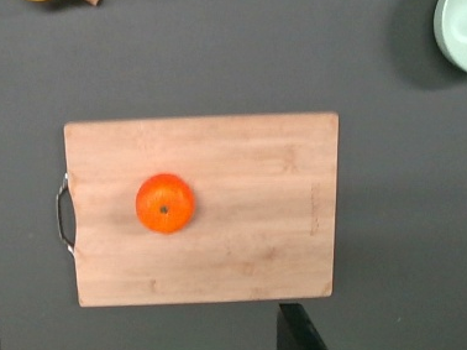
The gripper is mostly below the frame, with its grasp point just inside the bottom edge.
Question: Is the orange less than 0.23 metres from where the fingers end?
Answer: no

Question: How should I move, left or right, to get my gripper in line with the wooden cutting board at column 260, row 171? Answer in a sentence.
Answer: Aligning the TCP with the wooden cutting board requires a shift to the right.

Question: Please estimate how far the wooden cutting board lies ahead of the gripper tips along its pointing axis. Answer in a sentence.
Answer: Moving straight along its axis, the tool tip reaches the level of the wooden cutting board after 0.426 metres.

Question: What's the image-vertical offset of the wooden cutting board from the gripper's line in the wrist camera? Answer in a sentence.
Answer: In the wrist view, the vertical jog that puts the tool tip in line with the wooden cutting board is 0.005 metres up.

